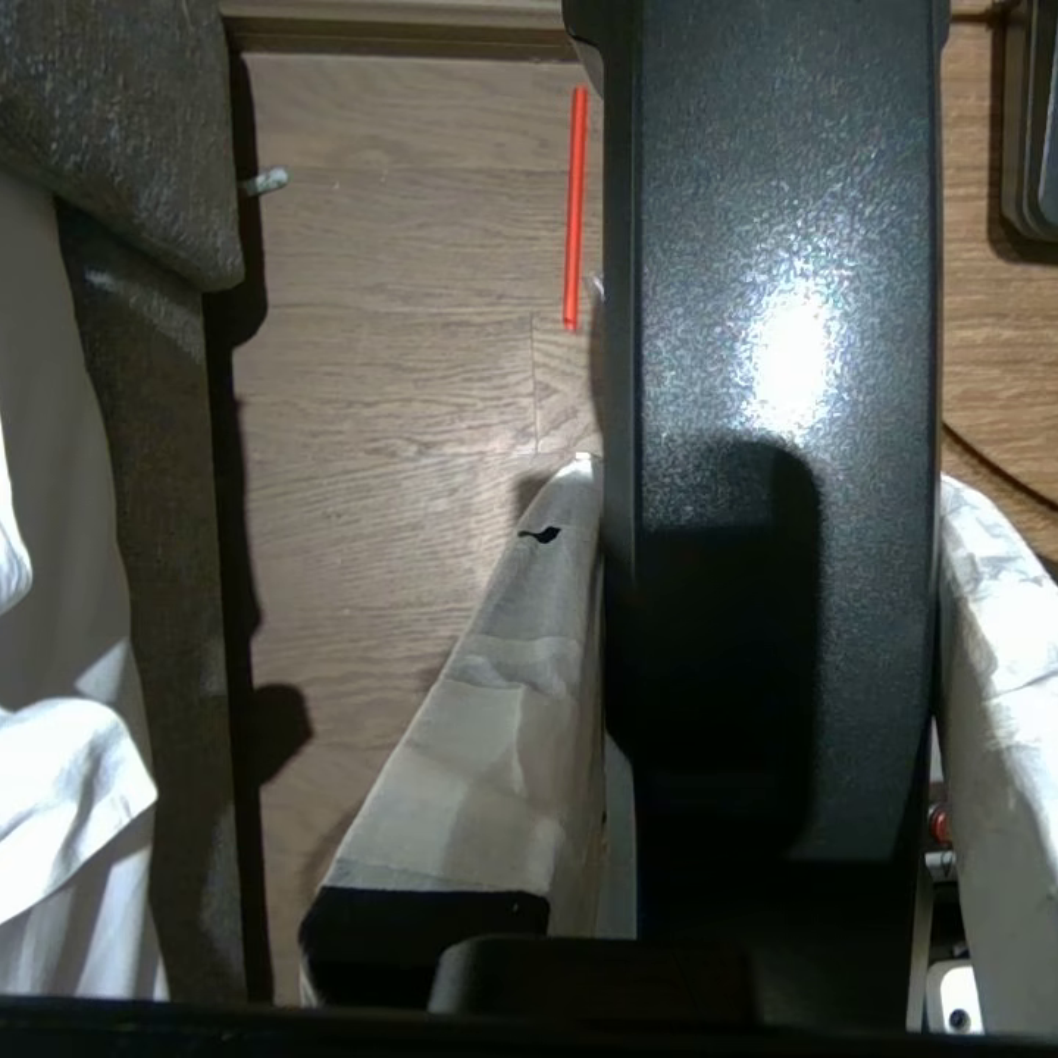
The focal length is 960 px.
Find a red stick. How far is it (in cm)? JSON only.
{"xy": [575, 174], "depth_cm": 91.5}
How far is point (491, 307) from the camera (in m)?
0.896
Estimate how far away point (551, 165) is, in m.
0.912
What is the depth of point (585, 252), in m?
0.902
